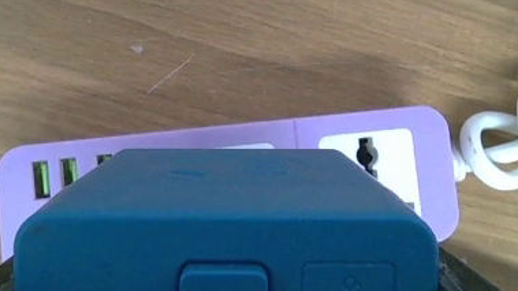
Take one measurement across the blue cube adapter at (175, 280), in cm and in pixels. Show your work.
Real size ≈ 5.7 cm
Endpoints: (15, 280), (438, 280)
Size in the image = 438 - 15 = 423 px
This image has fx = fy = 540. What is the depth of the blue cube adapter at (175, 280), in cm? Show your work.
Distance from the camera = focal length × real size / size in the image = 540 × 5.7 / 423 = 7.3 cm
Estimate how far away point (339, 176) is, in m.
0.096
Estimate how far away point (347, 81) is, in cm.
22.0
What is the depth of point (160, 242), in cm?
7.1
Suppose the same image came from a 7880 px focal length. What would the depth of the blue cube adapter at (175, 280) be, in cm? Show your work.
Distance from the camera = focal length × real size / size in the image = 7880 × 5.7 / 423 = 106.2 cm
